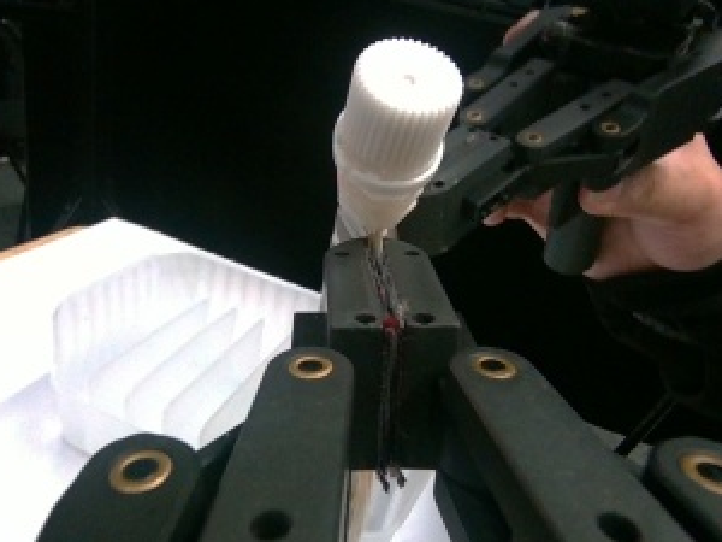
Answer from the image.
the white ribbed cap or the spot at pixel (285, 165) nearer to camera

white ribbed cap

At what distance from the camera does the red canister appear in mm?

No red canister in view

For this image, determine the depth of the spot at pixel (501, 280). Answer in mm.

962

